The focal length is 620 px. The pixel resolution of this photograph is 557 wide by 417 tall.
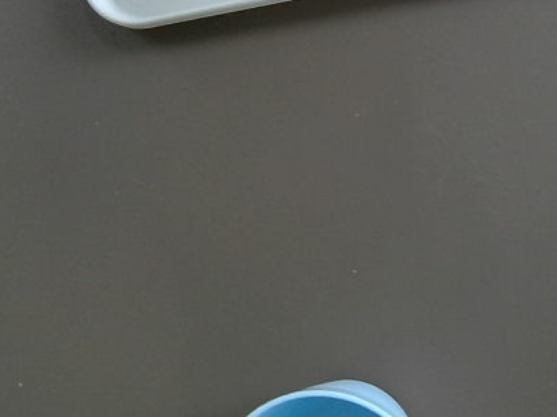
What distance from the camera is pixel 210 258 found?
30.9 centimetres

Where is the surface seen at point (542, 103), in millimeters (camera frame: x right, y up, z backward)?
(121, 48, -281)

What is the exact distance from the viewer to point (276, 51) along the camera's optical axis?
1.025ft

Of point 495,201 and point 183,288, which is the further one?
point 183,288

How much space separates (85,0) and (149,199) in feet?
0.39

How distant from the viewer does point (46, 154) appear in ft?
1.10

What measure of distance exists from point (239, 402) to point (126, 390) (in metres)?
0.06

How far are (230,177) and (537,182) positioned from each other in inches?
5.68

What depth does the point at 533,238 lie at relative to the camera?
0.907 feet

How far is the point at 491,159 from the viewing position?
0.931 ft

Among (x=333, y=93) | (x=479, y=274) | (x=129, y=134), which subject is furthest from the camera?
(x=129, y=134)

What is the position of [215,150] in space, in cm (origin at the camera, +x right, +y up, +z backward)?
(-3.2, 2.9, -31.5)

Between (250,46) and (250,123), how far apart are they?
41 millimetres

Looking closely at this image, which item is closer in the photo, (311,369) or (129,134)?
(311,369)

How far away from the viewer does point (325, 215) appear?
11.76 inches

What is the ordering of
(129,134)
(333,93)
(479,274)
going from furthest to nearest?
(129,134), (333,93), (479,274)

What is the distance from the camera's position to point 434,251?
0.29m

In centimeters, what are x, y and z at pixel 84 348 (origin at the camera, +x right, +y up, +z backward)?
(-9.7, -7.0, -32.0)

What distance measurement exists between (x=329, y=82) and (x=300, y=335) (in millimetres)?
122

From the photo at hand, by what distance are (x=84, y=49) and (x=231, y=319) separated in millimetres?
166

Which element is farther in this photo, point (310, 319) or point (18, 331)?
point (18, 331)

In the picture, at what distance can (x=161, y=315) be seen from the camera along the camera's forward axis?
1.024 ft

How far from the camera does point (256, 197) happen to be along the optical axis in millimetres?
307
